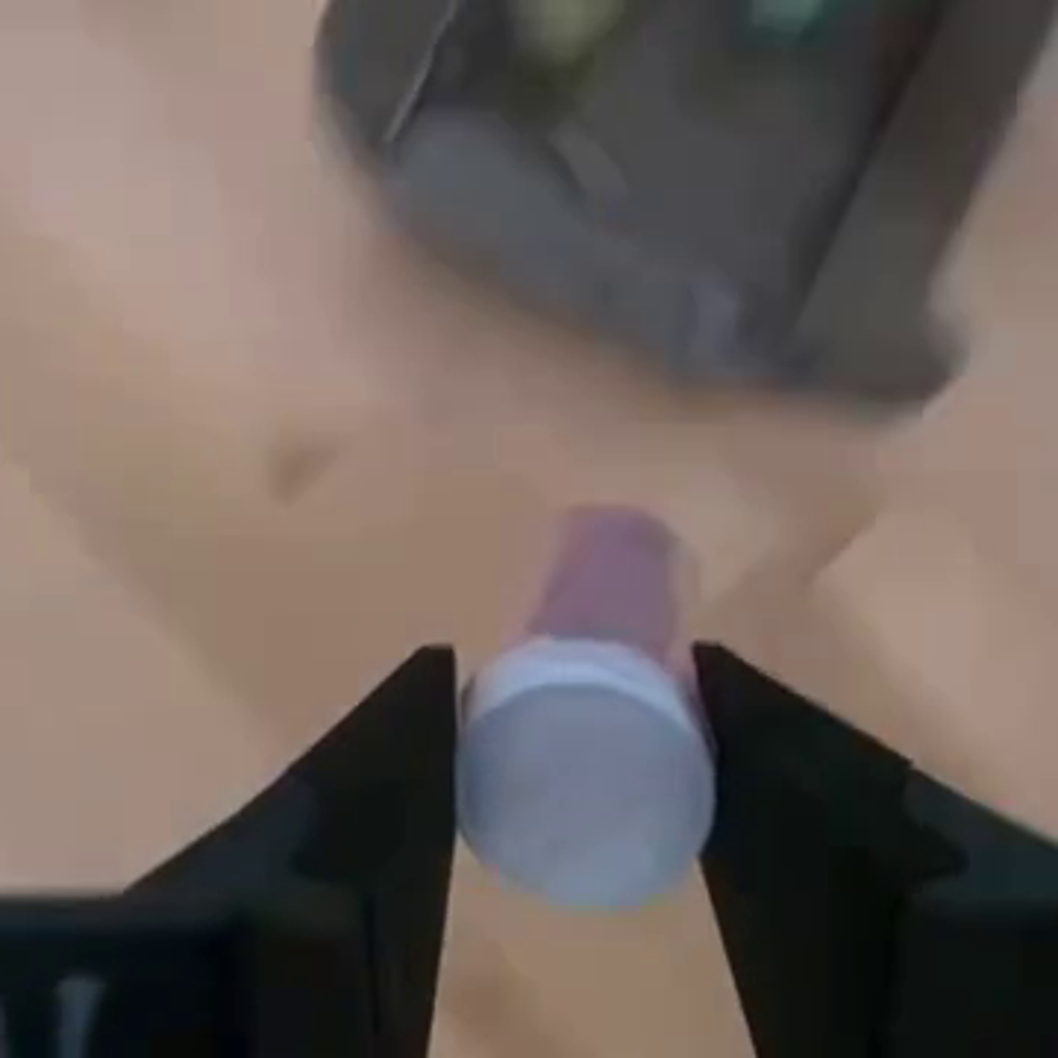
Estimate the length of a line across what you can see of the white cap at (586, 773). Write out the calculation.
True span ≈ 2.6 cm
Opposite edges: (586, 642), (586, 906)
Span in the image = 906 − 642 = 264 px
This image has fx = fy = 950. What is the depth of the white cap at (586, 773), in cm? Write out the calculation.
Depth = focal length × true span ÷ span in the image = 950 × 2.6 ÷ 264 = 9.4 cm
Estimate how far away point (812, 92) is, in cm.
26.5
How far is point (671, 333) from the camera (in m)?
0.265
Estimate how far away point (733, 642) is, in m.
0.272
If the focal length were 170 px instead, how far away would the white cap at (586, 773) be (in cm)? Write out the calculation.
Depth = focal length × true span ÷ span in the image = 170 × 2.6 ÷ 264 = 1.7 cm
